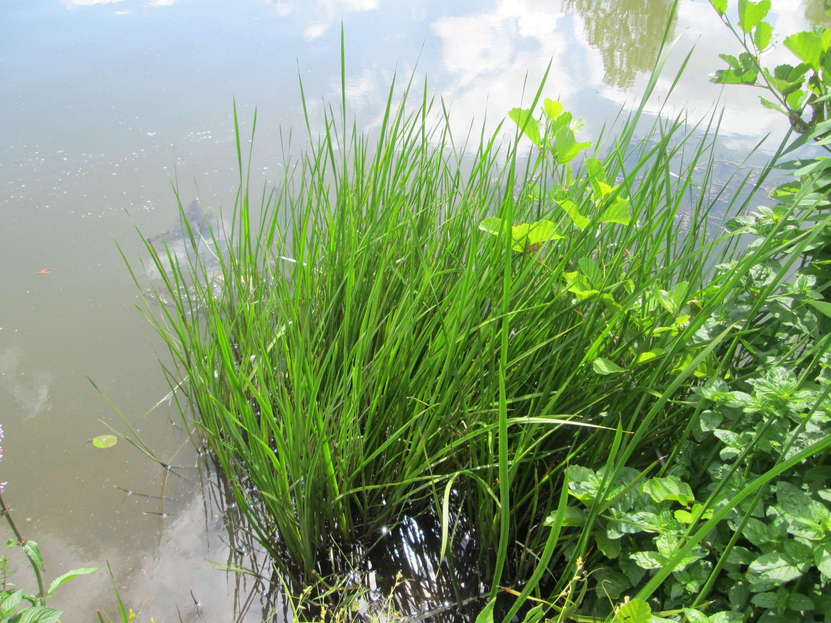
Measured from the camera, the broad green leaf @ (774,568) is 68.5 cm away.
